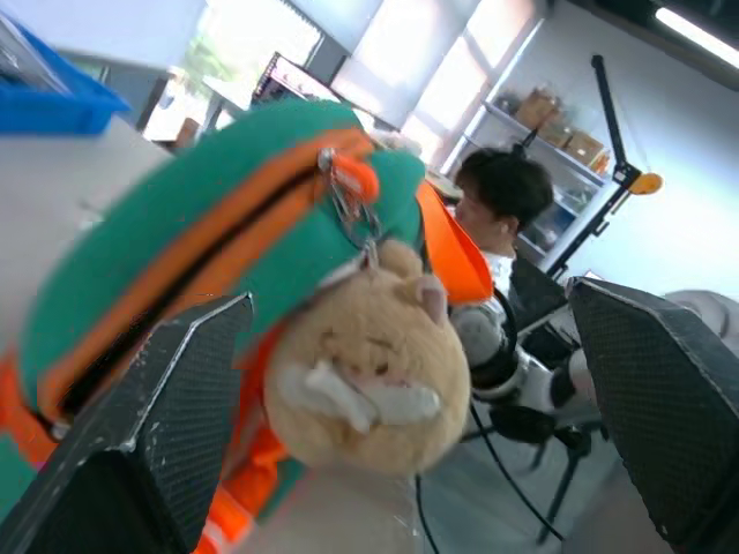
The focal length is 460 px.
the beige plush toy measured width: 8.6 cm.
